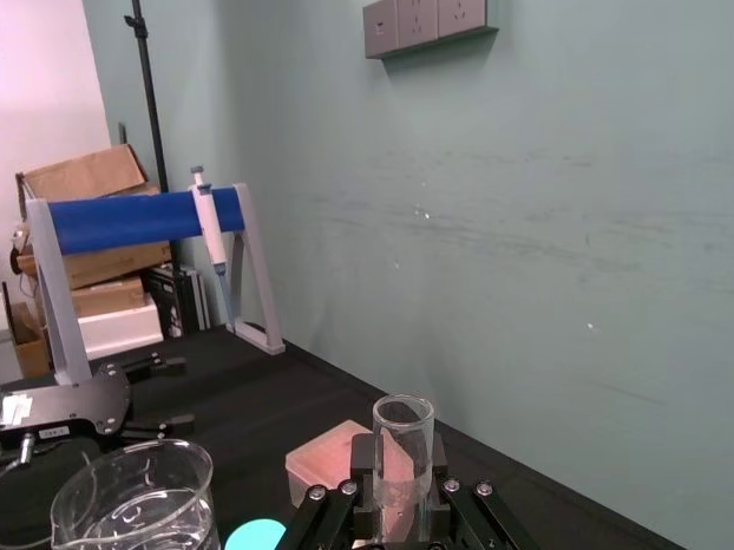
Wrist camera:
Estimate the camera's range to the spot at [250, 184]. Measure in metres. Tell me briefly.
Answer: About 1.386 m.
Distance of the spot at [334, 33] relative to the spot at [672, 223], in metres? Tell me briefly.
Answer: About 0.742 m.
Tell me the distance from the viewpoint to the spot at [220, 268]. Measure in metres. Answer in a sentence.
Answer: Its depth is about 0.697 m.
Is the spot at [329, 244] at a shallower depth than the spot at [334, 33]?
Answer: No
Tell me if the spot at [213, 136] is farther away than the spot at [672, 223].
Answer: Yes
Camera distance of the spot at [59, 48], in metres? Tell me briefly.
Answer: Maybe 2.311 m.
What's the distance between the spot at [220, 268] and the spot at [329, 244], in metres? Tell me briefly.
Answer: Looks like 0.468 m.
